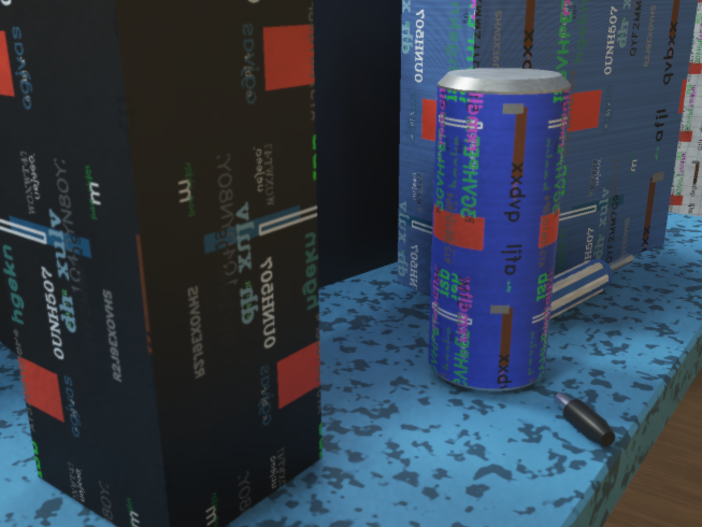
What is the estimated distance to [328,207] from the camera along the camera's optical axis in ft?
1.483

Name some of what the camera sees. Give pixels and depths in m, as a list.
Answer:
- can (496, 225): 0.311 m
- screwdriver (583, 282): 0.428 m
- plug (585, 419): 0.304 m

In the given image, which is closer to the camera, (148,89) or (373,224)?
(148,89)

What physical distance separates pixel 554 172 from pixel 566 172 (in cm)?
14.7

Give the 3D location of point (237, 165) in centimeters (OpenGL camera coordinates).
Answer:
(-3.3, 2.9, -22.7)

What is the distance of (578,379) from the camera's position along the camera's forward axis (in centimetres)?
35.4

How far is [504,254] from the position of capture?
315 mm

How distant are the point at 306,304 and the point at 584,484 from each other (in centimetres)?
11.8

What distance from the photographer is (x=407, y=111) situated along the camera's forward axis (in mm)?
432

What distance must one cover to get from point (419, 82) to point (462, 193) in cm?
12.7

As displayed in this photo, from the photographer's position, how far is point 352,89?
44.3 centimetres

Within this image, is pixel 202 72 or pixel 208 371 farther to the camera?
pixel 208 371

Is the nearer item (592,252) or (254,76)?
(254,76)

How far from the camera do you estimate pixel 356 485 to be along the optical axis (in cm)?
27.8

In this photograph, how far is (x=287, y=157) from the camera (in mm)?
244

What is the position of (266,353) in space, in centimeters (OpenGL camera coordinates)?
(-2.8, -2.9, -25.5)

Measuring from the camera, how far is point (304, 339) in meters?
0.270

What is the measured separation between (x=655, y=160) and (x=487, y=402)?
249 millimetres
